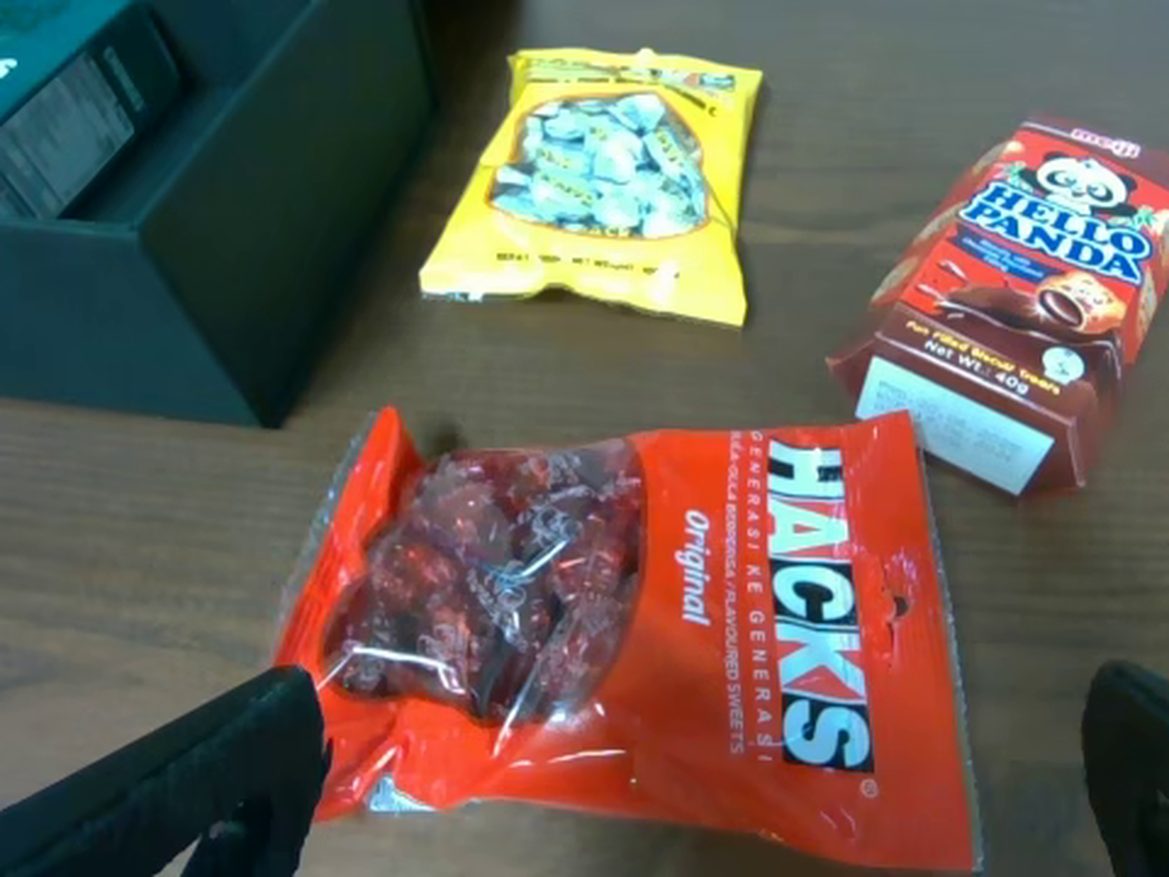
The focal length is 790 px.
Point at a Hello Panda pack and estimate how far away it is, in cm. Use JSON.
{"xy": [994, 349], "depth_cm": 22.0}
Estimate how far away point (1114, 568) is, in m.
0.23
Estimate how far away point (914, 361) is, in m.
0.22
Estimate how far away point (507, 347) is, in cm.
26.8
